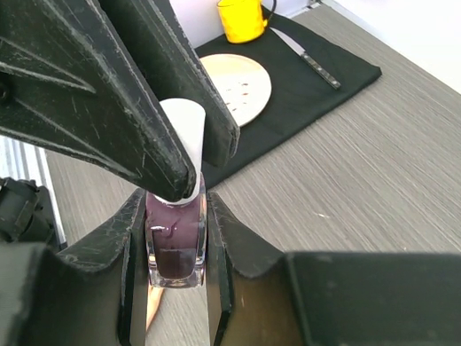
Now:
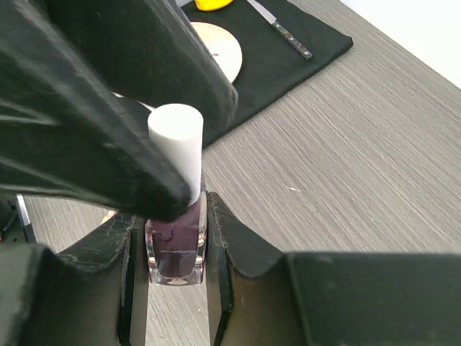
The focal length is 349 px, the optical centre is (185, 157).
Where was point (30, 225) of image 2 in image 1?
[66, 243]
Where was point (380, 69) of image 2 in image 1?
[410, 98]
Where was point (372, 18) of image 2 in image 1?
[401, 48]
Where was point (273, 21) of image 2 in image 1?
[301, 53]
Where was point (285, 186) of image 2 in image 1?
[313, 212]
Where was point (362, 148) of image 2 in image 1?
[392, 176]
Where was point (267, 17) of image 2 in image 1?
[295, 48]
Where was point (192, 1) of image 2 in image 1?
[223, 34]
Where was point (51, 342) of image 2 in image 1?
on the gripper
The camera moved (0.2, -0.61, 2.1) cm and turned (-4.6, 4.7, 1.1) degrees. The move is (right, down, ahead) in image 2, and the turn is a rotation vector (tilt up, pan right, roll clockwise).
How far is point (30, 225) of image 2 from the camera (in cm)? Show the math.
Match in image 1: (66, 243)
Lens distortion: small
With the camera's turn undone = (66, 243) rotated by (4.6, -4.7, -1.1) degrees = (37, 219)
Parallax in x = 37 - 30 = 7 px, too small to triangulate
Estimated depth: about 54.3 cm
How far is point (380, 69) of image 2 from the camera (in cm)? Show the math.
Match in image 1: (410, 98)
Lens distortion: small
With the camera's turn undone = (410, 98) rotated by (4.6, -4.7, -1.1) degrees = (373, 68)
Parallax in x = 373 - 380 = -7 px, too small to triangulate
Estimated depth: about 59.1 cm
